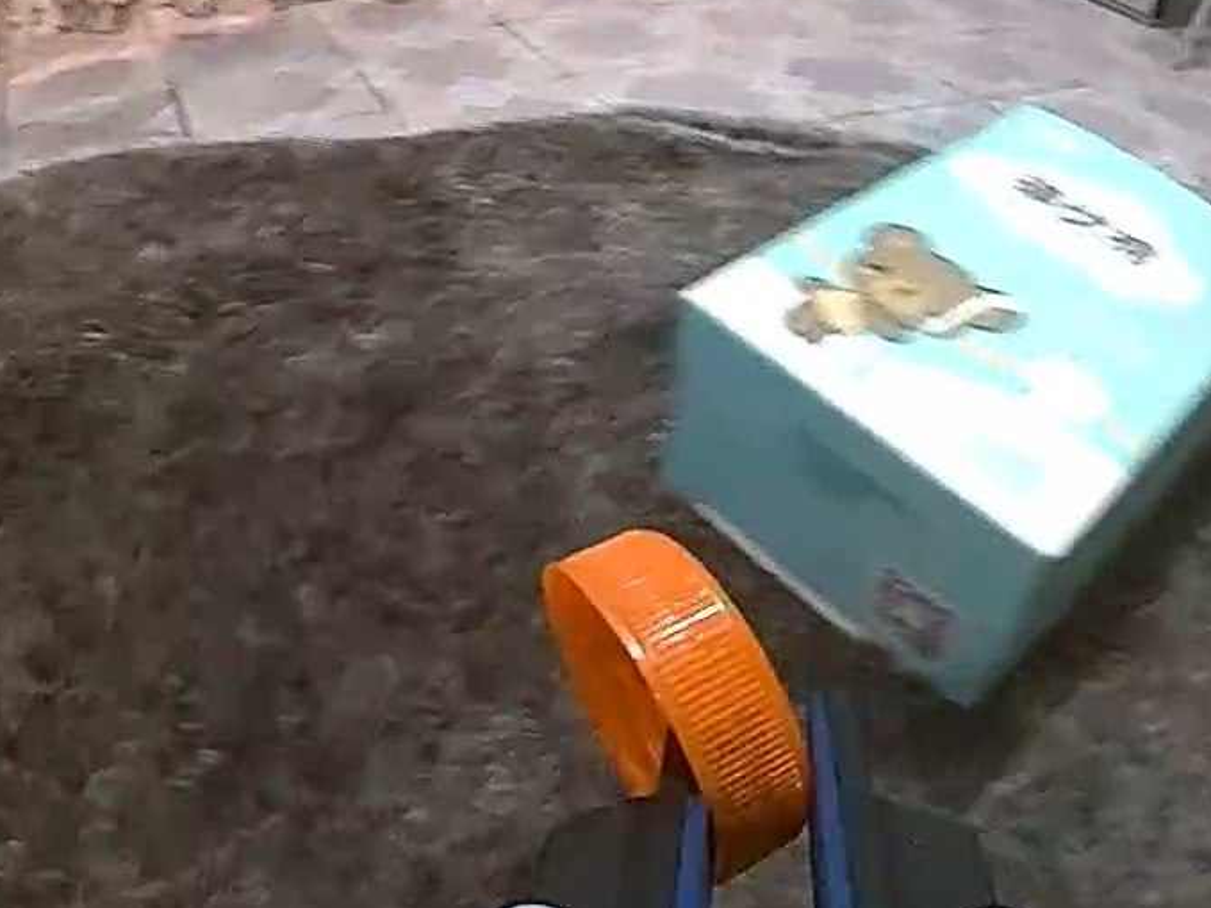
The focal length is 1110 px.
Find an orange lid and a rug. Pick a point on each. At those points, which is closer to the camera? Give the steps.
Orange lid: at (666, 669), depth ≈ 9.8 cm
Rug: at (100, 653), depth ≈ 15.4 cm
Depths: 9.8 < 15.4
Closer to the camera: orange lid
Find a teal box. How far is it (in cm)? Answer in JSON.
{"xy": [933, 404], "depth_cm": 15.9}
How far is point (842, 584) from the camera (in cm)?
17.7
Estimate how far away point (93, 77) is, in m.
1.559
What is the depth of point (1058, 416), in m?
0.161
